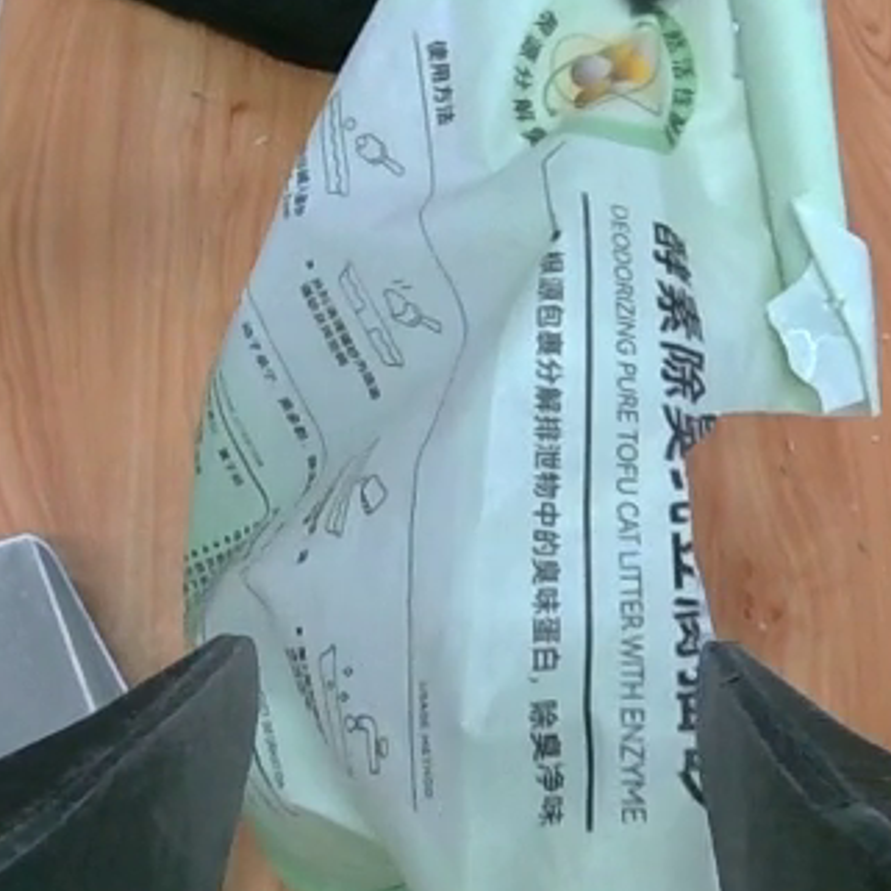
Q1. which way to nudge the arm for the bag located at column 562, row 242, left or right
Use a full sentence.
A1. Relative to the gripper, the bag located at column 562, row 242 is on the right.

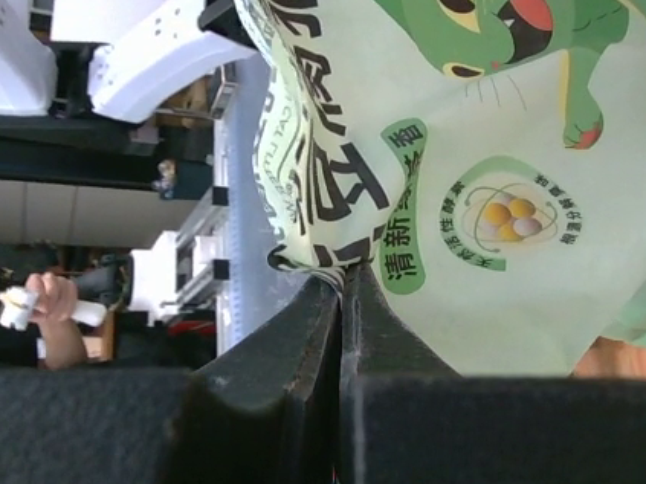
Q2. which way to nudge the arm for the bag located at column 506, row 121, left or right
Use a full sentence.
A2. Relative to the gripper, the bag located at column 506, row 121 is on the right.

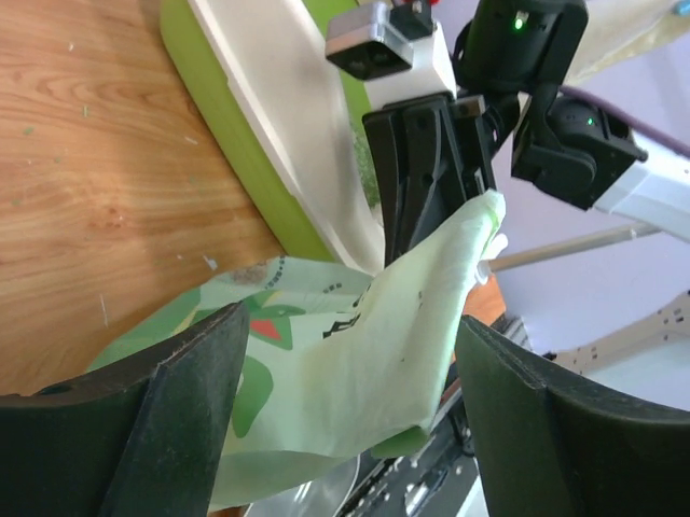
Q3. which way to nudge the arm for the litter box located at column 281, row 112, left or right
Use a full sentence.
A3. Relative to the gripper, the litter box located at column 281, row 112 is on the left.

